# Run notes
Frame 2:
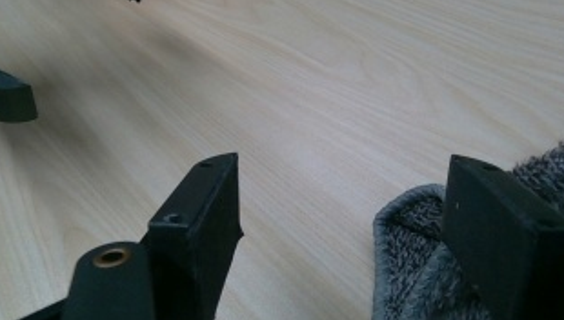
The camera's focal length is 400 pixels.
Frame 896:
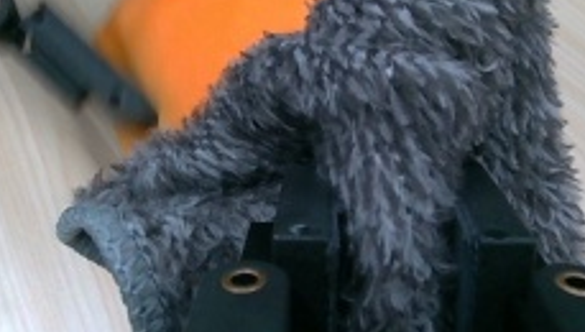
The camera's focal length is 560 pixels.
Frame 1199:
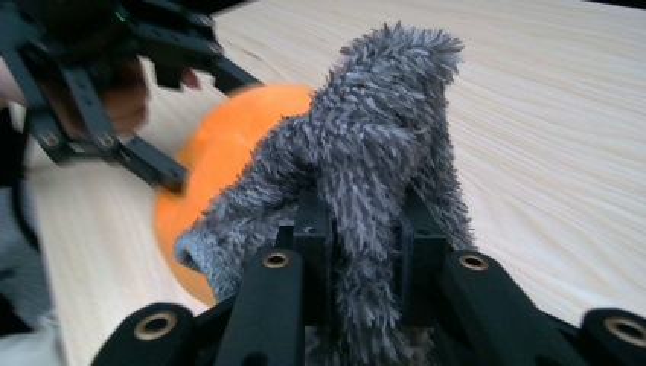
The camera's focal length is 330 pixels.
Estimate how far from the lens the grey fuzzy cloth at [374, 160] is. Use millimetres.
78 mm.
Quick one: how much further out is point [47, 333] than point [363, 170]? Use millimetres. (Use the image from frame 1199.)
209 mm.
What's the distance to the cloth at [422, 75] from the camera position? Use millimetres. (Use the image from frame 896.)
77 mm.
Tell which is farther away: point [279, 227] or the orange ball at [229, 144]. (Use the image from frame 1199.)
The orange ball at [229, 144].
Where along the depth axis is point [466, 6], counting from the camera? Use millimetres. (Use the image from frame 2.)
249 mm.
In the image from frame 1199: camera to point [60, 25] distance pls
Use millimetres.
167 mm.
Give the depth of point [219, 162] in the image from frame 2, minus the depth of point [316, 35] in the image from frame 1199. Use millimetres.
-338 mm.
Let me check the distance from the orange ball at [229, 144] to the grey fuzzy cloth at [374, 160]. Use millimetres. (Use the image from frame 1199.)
72 mm.
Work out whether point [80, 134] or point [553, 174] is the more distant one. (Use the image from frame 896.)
Point [80, 134].
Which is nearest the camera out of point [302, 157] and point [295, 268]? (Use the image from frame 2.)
Point [295, 268].
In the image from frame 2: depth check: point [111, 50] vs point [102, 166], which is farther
Point [111, 50].
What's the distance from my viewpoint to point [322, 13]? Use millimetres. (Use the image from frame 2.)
269 mm.
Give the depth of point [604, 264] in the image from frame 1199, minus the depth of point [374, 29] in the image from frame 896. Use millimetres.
97 mm.
